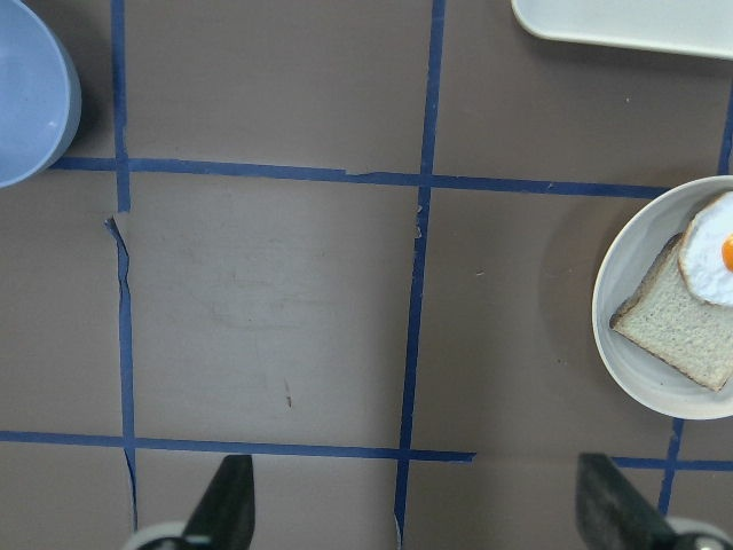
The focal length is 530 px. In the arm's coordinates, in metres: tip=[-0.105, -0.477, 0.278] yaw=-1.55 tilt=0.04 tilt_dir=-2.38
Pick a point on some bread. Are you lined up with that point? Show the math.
Bread: pixel (680, 329)
Where the gripper would land: (378, 298)
Error right in the picture ≈ 0.246 m
Error up in the picture ≈ -0.029 m
Picture right, in the arm's axes = (cos(yaw), sin(yaw)) = (cos(-1.55), sin(-1.55)) = (0.021, -1.000)
Picture up, in the arm's axes = (-sin(yaw), cos(yaw)) = (1.000, 0.021)
Move = error right · picture right + error up · picture up = 0.246 · (0.021, -1.000) + (-0.029) · (1.000, 0.021) = (-0.024, -0.247) m
New position = tip + move = (-0.105, -0.477) + (-0.024, -0.247) = (-0.129, -0.724) m
Distance to move = √((-0.024)² + (-0.247)²) = 0.248 m
Lined up (within 0.02 m)? 0.248 ≥ 0.02, so no
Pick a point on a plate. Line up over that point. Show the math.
Plate: pixel (647, 378)
Where the gripper would land: (378, 298)
Error right in the picture ≈ 0.227 m
Error up in the picture ≈ -0.075 m
Picture right, in the arm's axes = (cos(yaw), sin(yaw)) = (cos(-1.55), sin(-1.55)) = (0.021, -1.000)
Picture up, in the arm's axes = (-sin(yaw), cos(yaw)) = (1.000, 0.021)
Move = error right · picture right + error up · picture up = 0.227 · (0.021, -1.000) + (-0.075) · (1.000, 0.021) = (-0.070, -0.229) m
New position = tip + move = (-0.105, -0.477) + (-0.070, -0.229) = (-0.175, -0.706) m
Distance to move = √((-0.070)² + (-0.229)²) = 0.239 m
Already lined up (within 0.02 m)? 0.239 ≥ 0.02, so no
